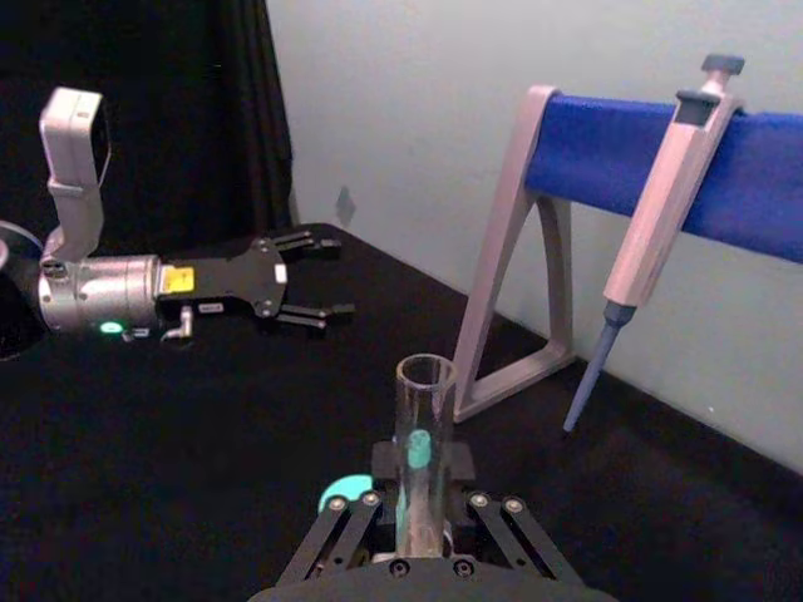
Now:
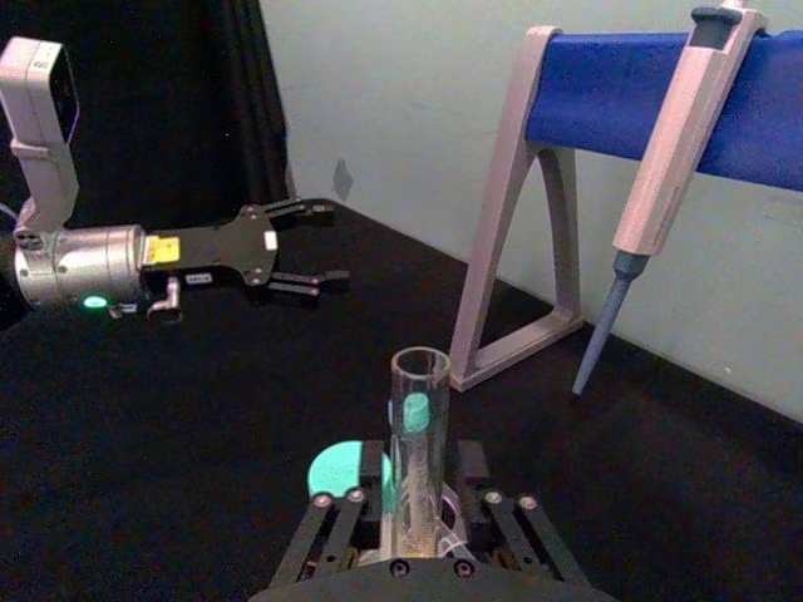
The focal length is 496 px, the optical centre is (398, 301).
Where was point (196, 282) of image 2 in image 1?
[208, 311]
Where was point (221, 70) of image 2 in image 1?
[232, 98]
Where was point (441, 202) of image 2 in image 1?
[441, 235]
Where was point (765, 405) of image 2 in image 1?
[746, 444]
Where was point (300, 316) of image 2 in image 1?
[303, 342]
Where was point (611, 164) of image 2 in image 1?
[604, 215]
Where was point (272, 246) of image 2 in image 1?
[282, 279]
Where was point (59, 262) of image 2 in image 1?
[80, 290]
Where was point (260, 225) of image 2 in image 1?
[271, 258]
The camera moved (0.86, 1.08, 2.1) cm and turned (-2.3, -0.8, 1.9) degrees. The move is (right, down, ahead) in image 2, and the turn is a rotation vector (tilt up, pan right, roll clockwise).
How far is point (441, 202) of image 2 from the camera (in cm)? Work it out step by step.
Same point in image 1: (441, 235)
Lens distortion: small
With the camera's turn undone = (441, 235) rotated by (2.3, 0.8, -1.9) degrees = (446, 213)
Parallax in y = 213 - 202 = 11 px
Pixels from centre = 213 - 301 = -88 px
Depth = (focal length * move down - pixels from centre * move ahead) / parallax = (496 * 1.08 - (-88) * 2.1) / 11 = (535.68 - (-184.8)) / 11 = 720.48 / 11 = 65.5 cm
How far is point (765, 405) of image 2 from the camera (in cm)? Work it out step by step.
Same point in image 1: (746, 444)
Lens distortion: small
With the camera's turn undone = (746, 444) rotated by (2.3, 0.8, -1.9) degrees = (757, 412)
Parallax in x = 757 - 765 = -8 px, too small to triangulate
Estimated depth ~ 39.3 cm
